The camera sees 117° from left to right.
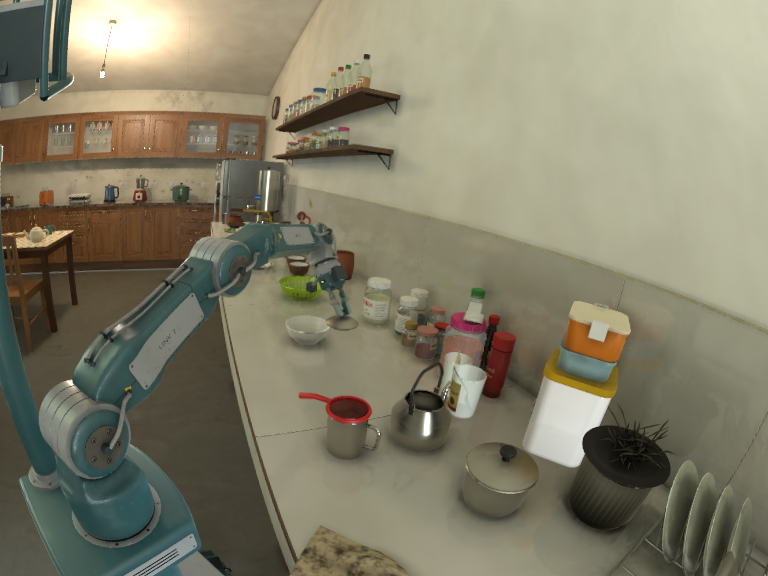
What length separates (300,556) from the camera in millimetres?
433

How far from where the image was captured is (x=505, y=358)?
35.29 inches

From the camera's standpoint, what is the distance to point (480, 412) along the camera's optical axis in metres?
0.862

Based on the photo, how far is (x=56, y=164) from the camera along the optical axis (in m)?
3.630

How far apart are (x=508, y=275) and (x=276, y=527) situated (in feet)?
2.833

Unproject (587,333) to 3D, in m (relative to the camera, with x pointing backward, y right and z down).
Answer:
(-0.618, 0.373, 0.083)

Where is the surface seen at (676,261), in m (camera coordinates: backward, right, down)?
(-0.602, 0.593, -0.054)

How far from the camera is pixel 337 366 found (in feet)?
3.320

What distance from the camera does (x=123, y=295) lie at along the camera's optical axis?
134.10 inches

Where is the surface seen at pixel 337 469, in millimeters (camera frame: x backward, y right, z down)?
(-630, -85, 332)

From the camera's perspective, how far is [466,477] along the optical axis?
573 mm

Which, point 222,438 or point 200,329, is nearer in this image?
point 222,438

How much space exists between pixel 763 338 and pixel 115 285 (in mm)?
5011

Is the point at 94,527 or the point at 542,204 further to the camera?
the point at 542,204

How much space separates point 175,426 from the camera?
1761 millimetres

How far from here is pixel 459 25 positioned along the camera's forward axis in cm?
114.8

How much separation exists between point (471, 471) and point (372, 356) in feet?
1.911

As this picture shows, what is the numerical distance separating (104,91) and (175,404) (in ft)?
15.082

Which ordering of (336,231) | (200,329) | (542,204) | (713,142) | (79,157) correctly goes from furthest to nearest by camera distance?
(79,157) → (200,329) → (336,231) → (542,204) → (713,142)

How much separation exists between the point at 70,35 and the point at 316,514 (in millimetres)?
4619

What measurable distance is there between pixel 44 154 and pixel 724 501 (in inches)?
243.62

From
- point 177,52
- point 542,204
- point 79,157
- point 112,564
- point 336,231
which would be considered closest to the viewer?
point 112,564

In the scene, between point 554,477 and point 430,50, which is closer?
point 554,477
